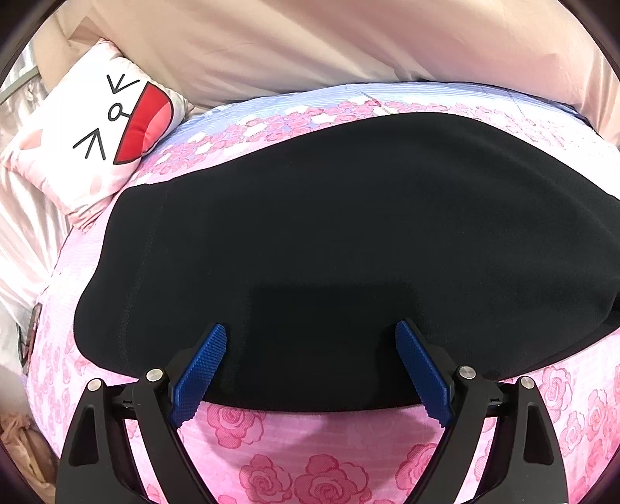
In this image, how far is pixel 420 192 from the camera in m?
0.145

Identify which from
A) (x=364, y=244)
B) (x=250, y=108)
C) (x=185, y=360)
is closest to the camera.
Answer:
(x=185, y=360)

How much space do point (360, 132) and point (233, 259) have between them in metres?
0.140

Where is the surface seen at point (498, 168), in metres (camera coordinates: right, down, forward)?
(0.153, -0.075, 0.141)

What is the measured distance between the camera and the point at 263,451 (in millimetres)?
92

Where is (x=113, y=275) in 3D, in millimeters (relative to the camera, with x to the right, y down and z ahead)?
(-164, 13, 149)

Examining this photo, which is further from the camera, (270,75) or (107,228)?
(270,75)

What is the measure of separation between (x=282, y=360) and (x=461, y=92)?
48.1 cm

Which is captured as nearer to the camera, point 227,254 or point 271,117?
point 227,254

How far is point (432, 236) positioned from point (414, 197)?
0.102 ft

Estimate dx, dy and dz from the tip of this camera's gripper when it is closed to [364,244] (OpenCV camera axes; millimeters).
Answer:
(31, -43, 5)

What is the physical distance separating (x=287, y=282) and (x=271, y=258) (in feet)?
0.063

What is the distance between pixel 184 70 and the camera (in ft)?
1.029

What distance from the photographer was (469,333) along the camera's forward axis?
99 mm

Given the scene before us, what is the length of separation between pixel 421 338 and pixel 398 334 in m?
0.015

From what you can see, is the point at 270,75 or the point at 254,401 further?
the point at 270,75

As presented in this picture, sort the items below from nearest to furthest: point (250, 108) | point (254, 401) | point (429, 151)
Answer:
point (254, 401) → point (429, 151) → point (250, 108)

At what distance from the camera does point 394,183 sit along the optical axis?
15.2cm

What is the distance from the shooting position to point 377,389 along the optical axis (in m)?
0.098

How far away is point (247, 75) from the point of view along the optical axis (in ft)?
1.110

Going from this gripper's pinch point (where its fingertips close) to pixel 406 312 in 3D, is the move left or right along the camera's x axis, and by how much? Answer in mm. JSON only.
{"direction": "right", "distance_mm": 49}

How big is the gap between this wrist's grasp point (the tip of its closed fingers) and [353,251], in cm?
4.6

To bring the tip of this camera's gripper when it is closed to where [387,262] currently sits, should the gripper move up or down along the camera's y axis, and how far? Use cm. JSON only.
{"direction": "up", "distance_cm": 3.3}

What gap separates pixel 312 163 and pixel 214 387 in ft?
0.546

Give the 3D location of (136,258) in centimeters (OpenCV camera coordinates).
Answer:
(-14.0, -0.1, 15.5)

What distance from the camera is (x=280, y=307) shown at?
0.126 metres

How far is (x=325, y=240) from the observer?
14.1 cm
